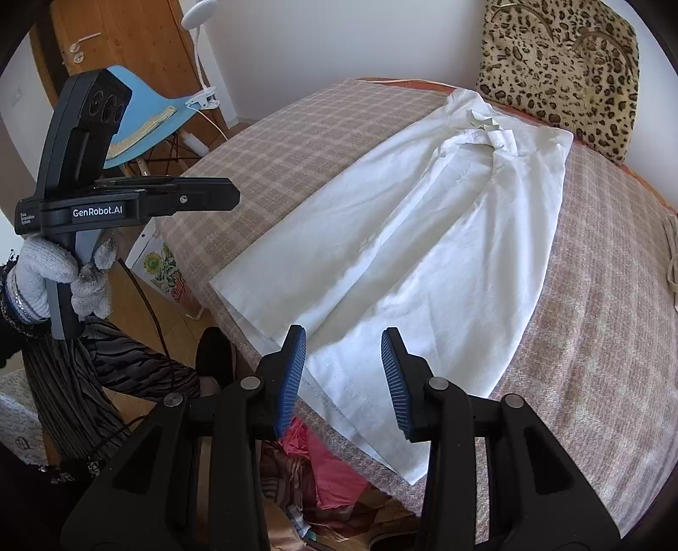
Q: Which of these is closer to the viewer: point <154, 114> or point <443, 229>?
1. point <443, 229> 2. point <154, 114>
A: 1
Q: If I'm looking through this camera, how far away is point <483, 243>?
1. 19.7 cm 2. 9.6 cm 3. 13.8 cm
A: 1
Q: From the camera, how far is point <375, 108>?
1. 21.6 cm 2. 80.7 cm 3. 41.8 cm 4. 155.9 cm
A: 3
